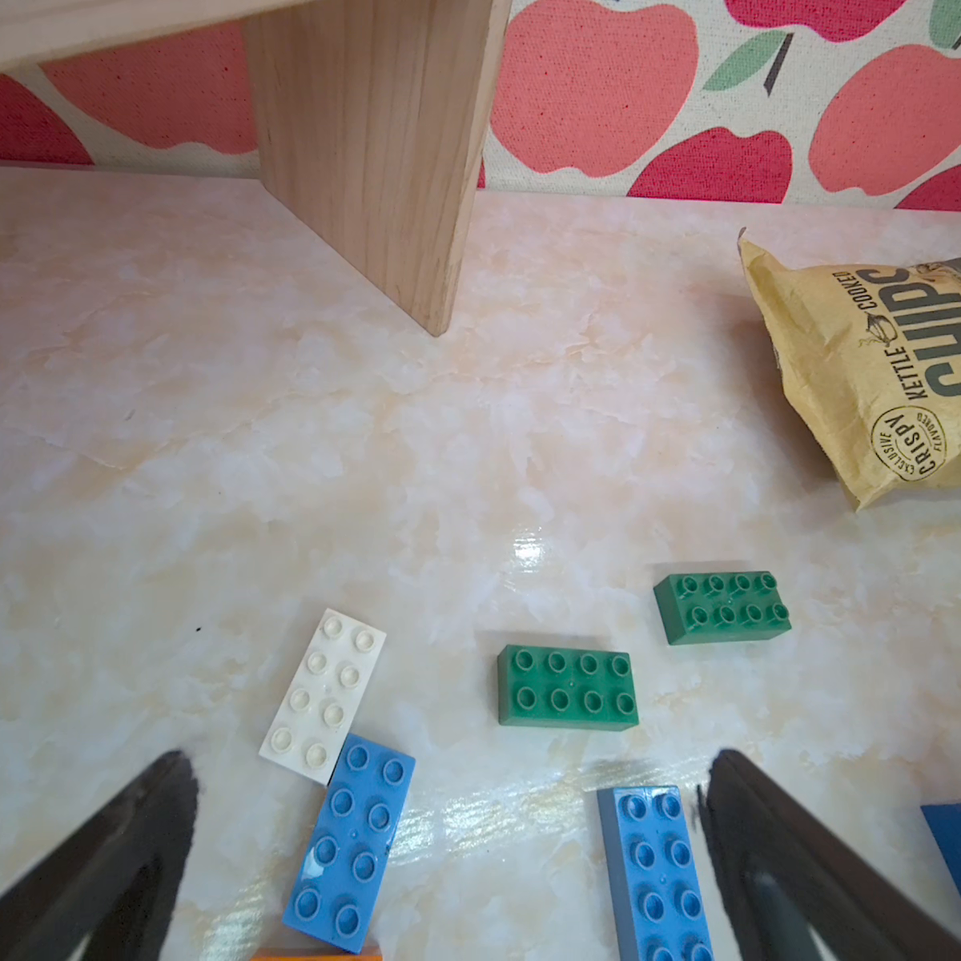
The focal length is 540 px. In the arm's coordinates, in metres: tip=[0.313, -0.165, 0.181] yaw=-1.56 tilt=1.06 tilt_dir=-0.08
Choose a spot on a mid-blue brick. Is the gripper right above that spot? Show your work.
Mid-blue brick: pixel (352, 841)
Going straight down, the gripper lands at: (396, 818)
Gap right in the image ≈ -0.016 m
Gap up in the image ≈ -0.007 m
Image right, in the arm's axes = (cos(yaw), sin(yaw)) = (cos(-1.56), sin(-1.56)) = (0.011, -1.000)
Image up, in the arm's axes = (-sin(yaw), cos(yaw)) = (1.000, 0.011)
Move = gap right × image right + gap up × image up = -0.016 × (0.011, -1.000) + (-0.007) × (1.000, 0.011) = (-0.007, 0.016) m
Target = tip + move = (0.313, -0.165) + (-0.007, 0.016) = (0.306, -0.149) m
Length of the move = √((-0.007)² + 0.016²) = 0.017 m
Lined up (within 0.02 m)? 0.017 < 0.02, so yes
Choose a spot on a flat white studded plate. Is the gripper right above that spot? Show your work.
Flat white studded plate: pixel (323, 694)
Going straight down, the gripper lands at: (396, 818)
Gap right in the image ≈ -0.035 m
Gap up in the image ≈ 0.043 m
Image right, in the arm's axes = (cos(yaw), sin(yaw)) = (cos(-1.56), sin(-1.56)) = (0.011, -1.000)
Image up, in the arm's axes = (-sin(yaw), cos(yaw)) = (1.000, 0.011)
Move = gap right × image right + gap up × image up = -0.035 × (0.011, -1.000) + 0.043 × (1.000, 0.011) = (0.043, 0.035) m
Target = tip + move = (0.313, -0.165) + (0.043, 0.035) = (0.356, -0.130) m
Length of the move = √(0.043² + 0.035²) = 0.055 m
Lined up (within 0.02 m)? 0.055 ≥ 0.02, so no
